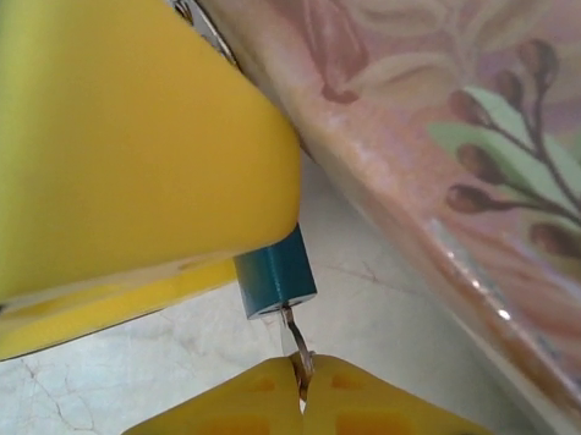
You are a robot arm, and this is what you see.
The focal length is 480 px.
point (158, 380) camera distance:
0.17 m
point (3, 213) camera depth:
0.03 m
distance from point (3, 213) to point (367, 353):
0.13 m
point (191, 389) or point (488, 411) farther away:
Point (191, 389)
estimated depth of point (336, 335):
0.15 m
